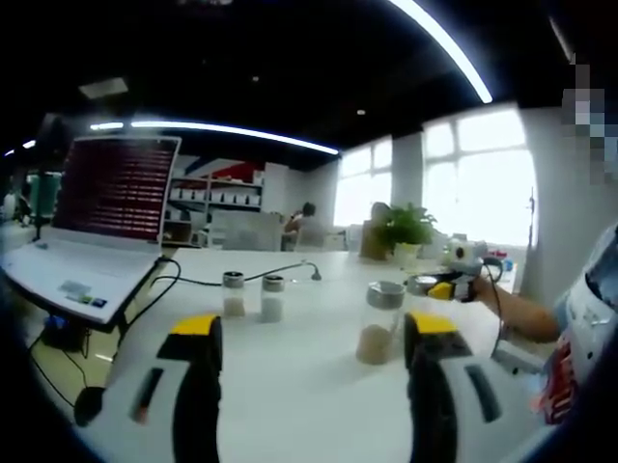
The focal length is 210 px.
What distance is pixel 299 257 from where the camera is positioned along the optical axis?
1160mm

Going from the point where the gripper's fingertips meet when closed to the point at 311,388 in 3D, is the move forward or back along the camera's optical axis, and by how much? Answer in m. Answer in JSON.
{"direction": "forward", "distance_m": 0.070}

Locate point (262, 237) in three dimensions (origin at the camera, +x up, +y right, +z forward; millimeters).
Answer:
(-75, -440, 1646)

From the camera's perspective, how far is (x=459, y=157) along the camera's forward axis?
212.4cm

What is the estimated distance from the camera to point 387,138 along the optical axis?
11.169ft

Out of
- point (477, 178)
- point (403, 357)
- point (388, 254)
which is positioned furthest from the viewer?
point (477, 178)

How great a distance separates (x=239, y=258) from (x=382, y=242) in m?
0.822

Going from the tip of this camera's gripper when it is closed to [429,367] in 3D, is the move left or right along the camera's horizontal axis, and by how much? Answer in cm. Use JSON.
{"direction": "right", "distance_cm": 4.4}

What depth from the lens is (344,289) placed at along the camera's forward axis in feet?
2.029

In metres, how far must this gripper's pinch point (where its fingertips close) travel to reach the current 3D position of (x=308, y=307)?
0.370

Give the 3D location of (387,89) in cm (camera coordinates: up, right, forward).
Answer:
(188.6, 98.3, 211.5)

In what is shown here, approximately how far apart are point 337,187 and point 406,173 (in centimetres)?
207.4

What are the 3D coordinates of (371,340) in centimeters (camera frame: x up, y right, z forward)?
(-16.1, 8.1, 25.0)

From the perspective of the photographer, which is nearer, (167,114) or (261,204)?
(167,114)

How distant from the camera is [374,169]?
12.265 ft

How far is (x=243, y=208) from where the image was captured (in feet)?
16.424

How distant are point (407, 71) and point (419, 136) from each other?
1.231 metres

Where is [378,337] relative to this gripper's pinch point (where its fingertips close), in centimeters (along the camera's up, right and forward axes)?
(-10.4, 9.2, 12.3)

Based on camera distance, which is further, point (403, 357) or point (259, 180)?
point (259, 180)

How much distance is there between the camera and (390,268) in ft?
3.284

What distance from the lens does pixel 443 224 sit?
7.803 feet

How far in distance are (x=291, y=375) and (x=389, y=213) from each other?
1.111m

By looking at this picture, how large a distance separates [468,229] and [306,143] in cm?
330.8

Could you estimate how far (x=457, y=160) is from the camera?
2.161 metres

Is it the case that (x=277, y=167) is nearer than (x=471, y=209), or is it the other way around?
(x=471, y=209)

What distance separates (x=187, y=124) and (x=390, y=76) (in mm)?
3352

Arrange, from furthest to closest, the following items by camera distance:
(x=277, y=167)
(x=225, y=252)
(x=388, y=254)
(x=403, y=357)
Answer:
1. (x=277, y=167)
2. (x=388, y=254)
3. (x=225, y=252)
4. (x=403, y=357)
